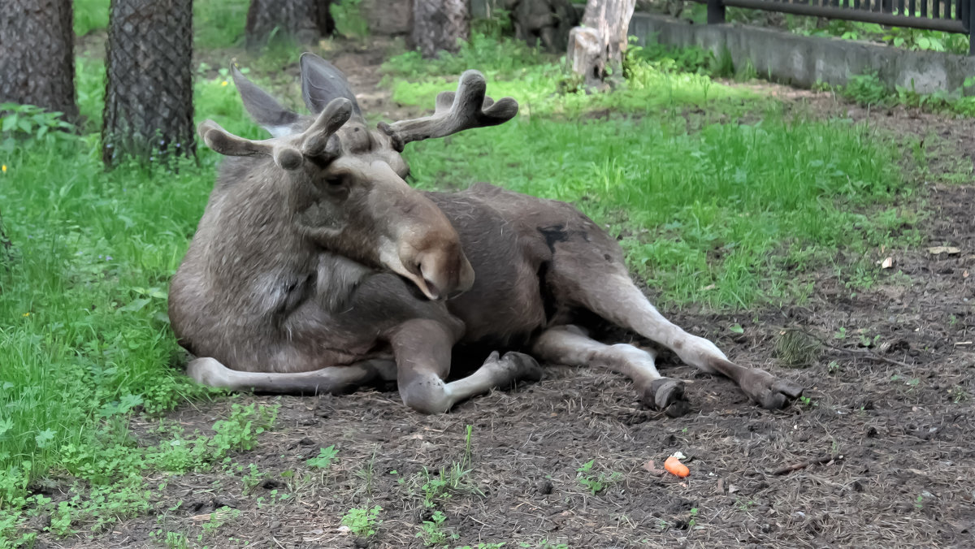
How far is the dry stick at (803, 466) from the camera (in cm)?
433.2
